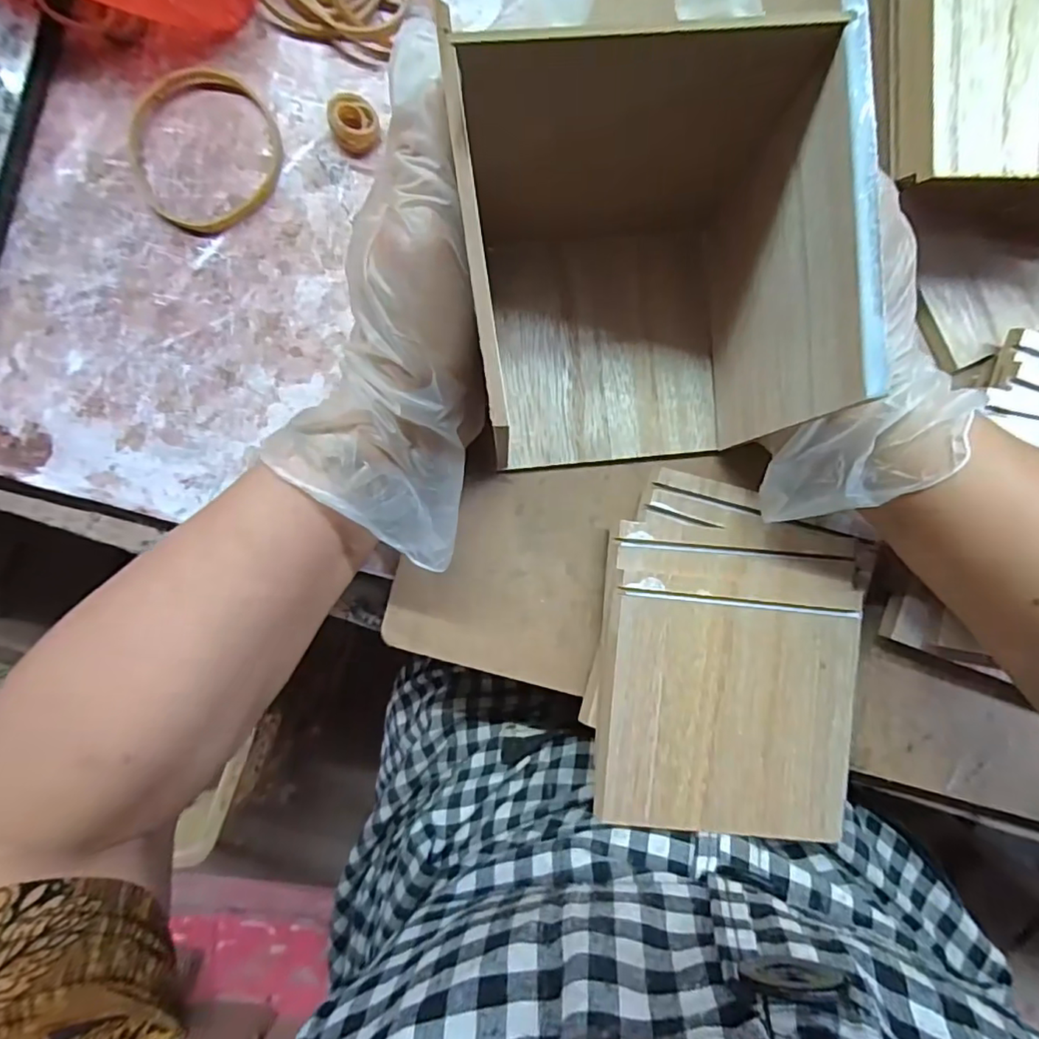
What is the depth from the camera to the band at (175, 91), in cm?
24.6
